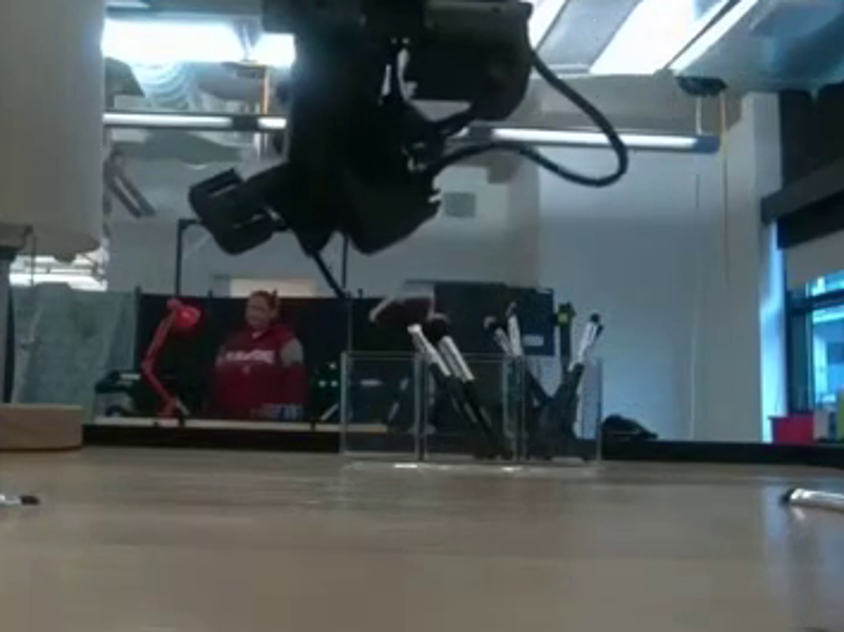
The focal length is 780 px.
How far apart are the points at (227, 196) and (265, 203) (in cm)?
2.4
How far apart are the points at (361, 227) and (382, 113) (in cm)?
7.3
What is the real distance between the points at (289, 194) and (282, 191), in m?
0.009
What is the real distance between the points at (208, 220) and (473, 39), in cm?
18.8
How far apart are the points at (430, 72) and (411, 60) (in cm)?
1.3
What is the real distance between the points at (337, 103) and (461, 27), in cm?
7.9
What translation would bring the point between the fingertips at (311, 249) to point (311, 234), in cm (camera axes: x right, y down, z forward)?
0.1, -0.6, -3.8
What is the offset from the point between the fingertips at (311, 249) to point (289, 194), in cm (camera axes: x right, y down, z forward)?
-1.3, -2.8, -7.9
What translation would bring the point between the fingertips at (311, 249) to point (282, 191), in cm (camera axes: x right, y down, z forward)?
-1.7, -2.8, -8.7
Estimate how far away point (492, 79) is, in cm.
44.0
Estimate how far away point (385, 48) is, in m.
0.426
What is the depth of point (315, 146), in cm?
47.6
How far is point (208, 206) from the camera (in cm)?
48.3
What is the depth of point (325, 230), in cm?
57.6
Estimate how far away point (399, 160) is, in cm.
48.6
